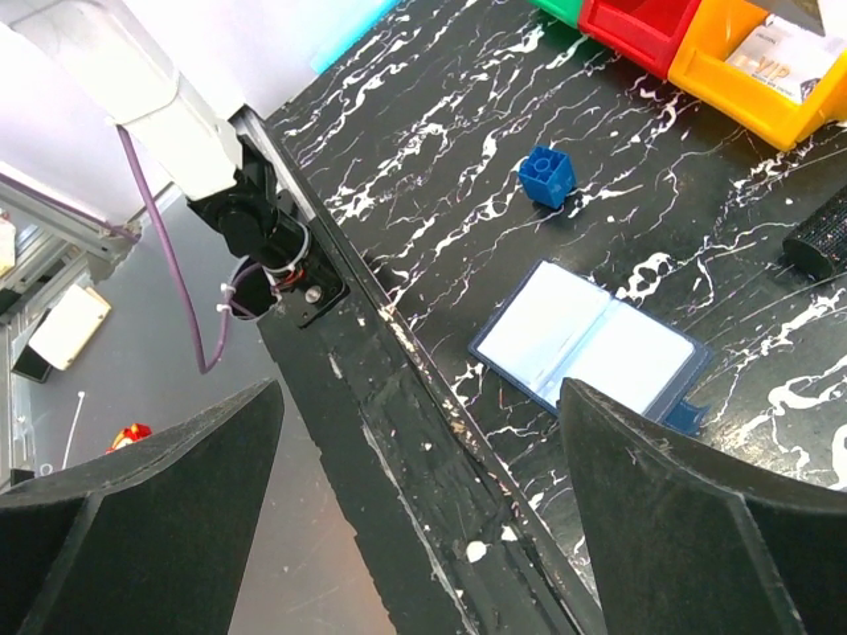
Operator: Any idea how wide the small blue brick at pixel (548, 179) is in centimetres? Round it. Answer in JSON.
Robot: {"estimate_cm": 5}
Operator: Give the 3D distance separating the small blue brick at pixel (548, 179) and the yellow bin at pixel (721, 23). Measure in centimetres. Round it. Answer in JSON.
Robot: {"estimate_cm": 18}
